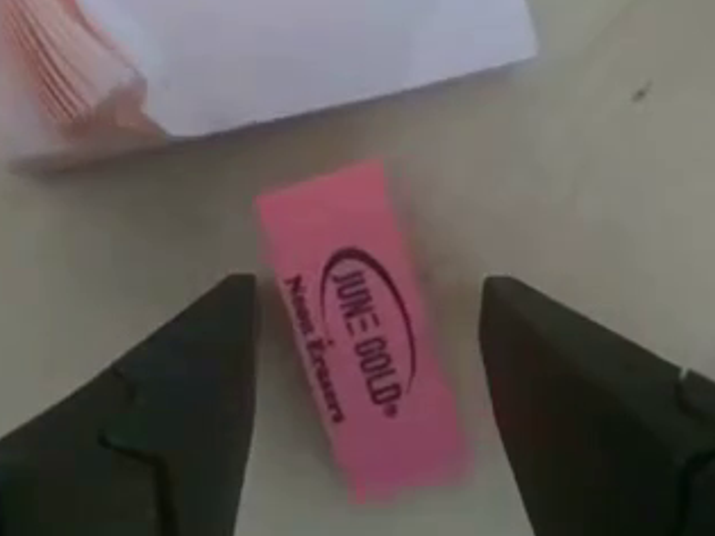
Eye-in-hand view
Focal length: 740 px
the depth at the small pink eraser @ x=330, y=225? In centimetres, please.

10.5 cm.

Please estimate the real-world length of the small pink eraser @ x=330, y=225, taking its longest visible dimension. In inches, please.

1.8 in.

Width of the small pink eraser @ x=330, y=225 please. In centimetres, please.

1.9 cm.

